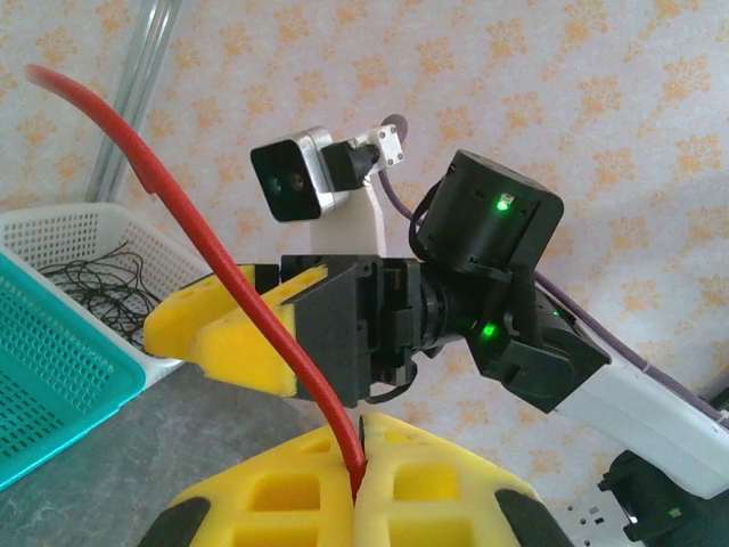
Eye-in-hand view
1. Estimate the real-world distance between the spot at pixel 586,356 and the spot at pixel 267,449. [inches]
20.9 in
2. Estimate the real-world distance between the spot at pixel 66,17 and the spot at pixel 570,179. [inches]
28.0 in
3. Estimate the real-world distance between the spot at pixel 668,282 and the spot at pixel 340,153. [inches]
23.8 in
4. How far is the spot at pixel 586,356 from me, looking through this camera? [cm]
28.2 cm
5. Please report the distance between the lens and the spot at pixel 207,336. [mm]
157 mm
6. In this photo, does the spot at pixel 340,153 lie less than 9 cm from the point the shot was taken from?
no
